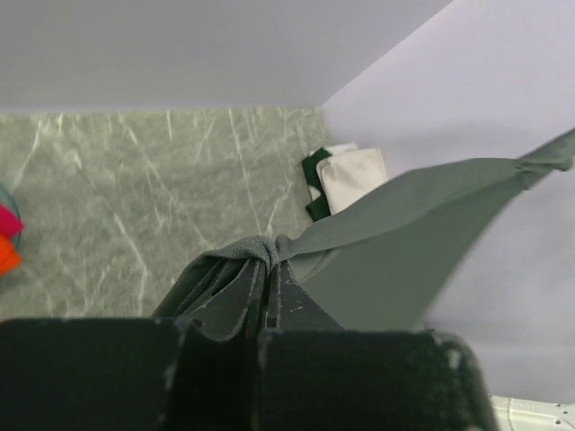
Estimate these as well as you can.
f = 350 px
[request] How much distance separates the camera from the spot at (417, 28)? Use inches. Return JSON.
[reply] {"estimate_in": 31.7}
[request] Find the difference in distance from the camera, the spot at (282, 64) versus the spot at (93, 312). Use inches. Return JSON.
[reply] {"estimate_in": 9.5}
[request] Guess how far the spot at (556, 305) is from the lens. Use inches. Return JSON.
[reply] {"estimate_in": 30.1}
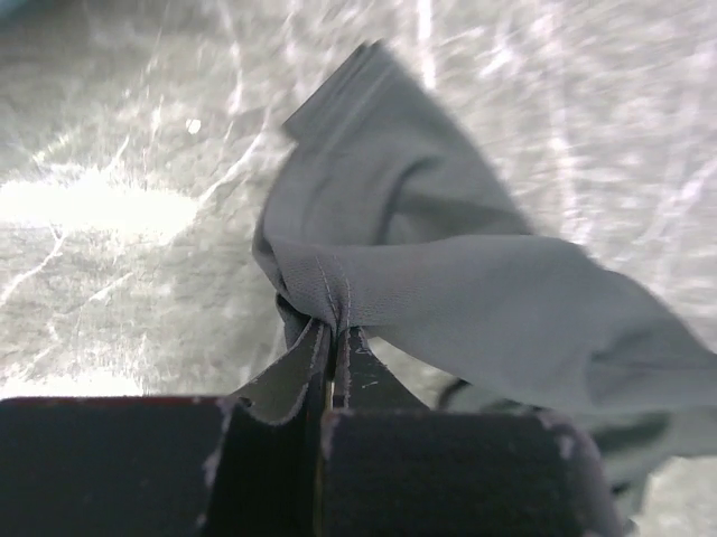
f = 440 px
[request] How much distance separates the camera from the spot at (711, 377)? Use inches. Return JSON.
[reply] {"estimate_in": 12.8}
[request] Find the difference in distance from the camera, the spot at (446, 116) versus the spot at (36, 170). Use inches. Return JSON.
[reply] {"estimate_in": 2.9}
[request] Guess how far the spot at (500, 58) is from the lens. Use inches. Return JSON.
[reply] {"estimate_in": 12.0}
